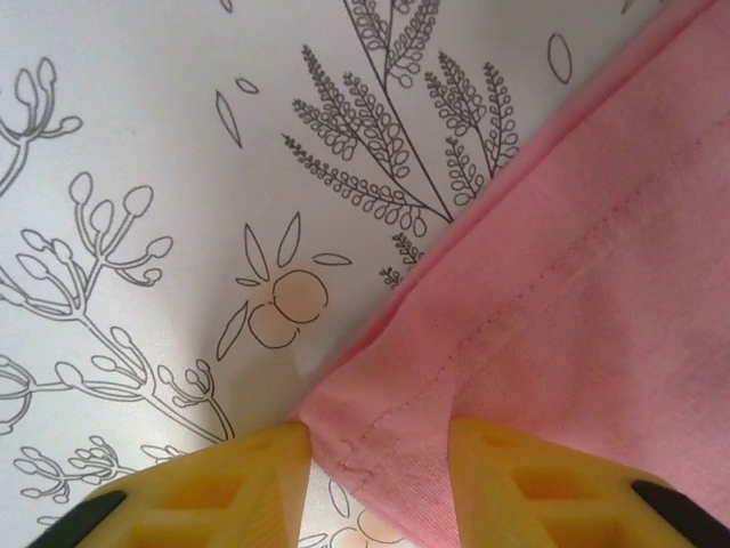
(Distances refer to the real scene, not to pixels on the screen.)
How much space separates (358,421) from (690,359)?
72 millimetres

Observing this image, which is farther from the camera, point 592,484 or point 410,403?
point 410,403

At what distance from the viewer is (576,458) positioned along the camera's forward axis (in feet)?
0.23

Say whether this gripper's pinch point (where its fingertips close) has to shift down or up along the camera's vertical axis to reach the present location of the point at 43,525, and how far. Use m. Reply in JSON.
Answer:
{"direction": "down", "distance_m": 0.020}

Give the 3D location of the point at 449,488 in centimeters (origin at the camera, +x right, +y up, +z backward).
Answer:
(1.8, -4.8, -9.9)

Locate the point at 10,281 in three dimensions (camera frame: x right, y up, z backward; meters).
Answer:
(-0.065, -0.001, -0.079)

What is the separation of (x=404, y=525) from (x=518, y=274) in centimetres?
6.3

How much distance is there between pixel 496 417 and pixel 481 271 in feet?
0.11

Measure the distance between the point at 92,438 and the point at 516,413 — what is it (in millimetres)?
88

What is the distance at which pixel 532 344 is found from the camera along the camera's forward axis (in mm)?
89

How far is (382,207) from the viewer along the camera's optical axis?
80mm

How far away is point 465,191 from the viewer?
0.08 metres

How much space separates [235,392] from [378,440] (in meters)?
0.03

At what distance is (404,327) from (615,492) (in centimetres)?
4.2

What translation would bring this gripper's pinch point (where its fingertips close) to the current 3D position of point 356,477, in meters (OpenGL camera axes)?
(-0.005, -0.010, -0.003)

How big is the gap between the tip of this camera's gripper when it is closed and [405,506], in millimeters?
20

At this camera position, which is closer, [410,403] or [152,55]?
[152,55]

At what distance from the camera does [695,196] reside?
0.08 meters

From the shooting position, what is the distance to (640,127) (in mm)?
78

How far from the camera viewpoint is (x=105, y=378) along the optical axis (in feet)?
0.28

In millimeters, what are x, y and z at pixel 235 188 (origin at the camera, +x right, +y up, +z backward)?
(-23, 15, -77)

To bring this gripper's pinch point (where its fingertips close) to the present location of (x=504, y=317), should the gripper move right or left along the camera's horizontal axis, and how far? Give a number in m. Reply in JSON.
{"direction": "right", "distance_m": 0.025}

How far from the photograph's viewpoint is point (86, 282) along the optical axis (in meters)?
0.08

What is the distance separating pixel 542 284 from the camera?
0.09 metres
